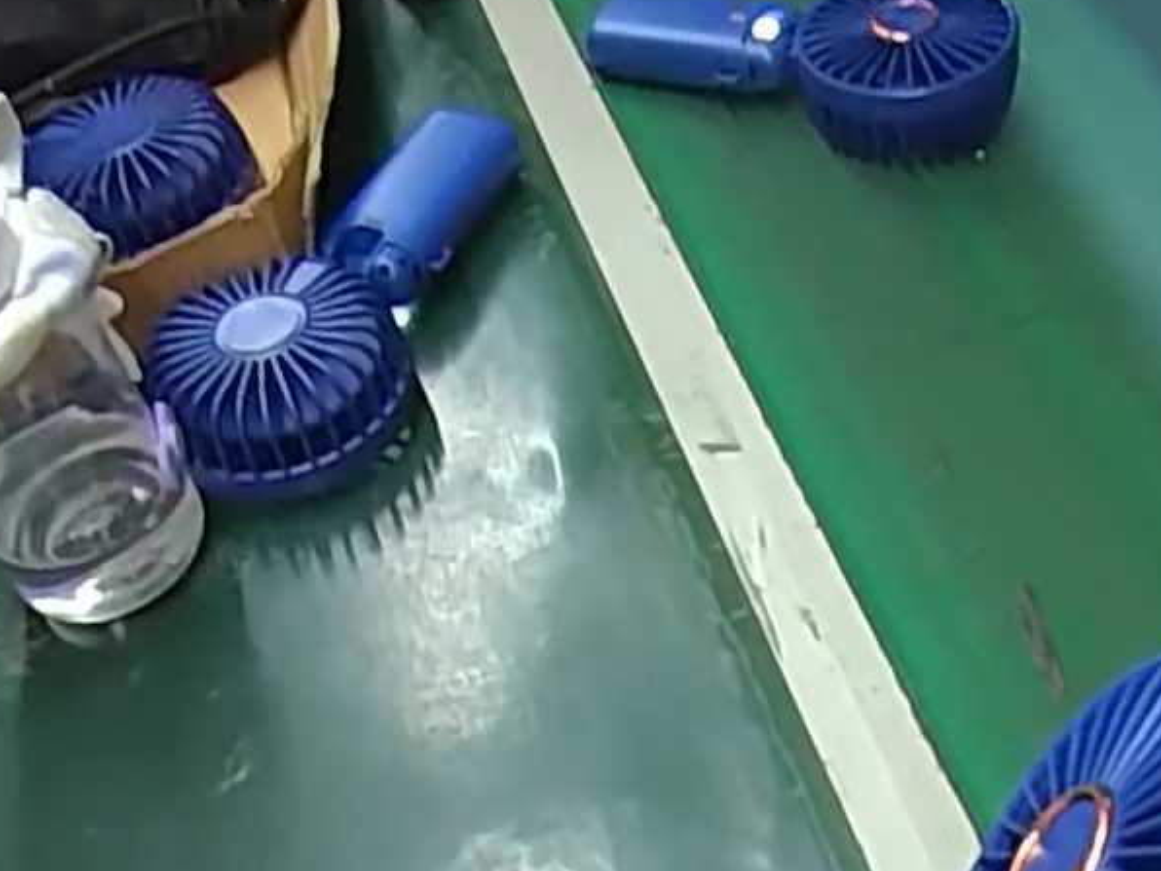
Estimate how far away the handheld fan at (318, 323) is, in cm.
53.6
